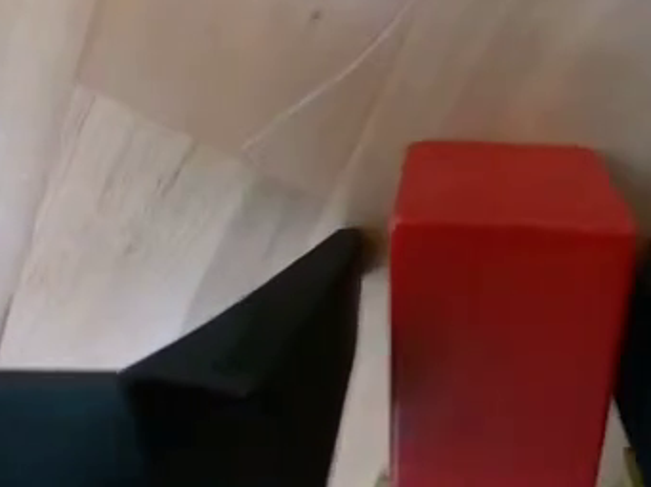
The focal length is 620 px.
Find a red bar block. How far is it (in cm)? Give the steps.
Location: (512, 226)
Edge pixels: (392, 317), (623, 317)
Size in the image = 623 - 392 = 231 px
Real size ~ 2.9 cm
Depth = focal length * real size / size in the image = 620 * 2.9 / 231 = 7.8 cm
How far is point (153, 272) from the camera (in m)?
0.112
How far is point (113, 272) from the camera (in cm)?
11.3
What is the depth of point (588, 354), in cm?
7.9
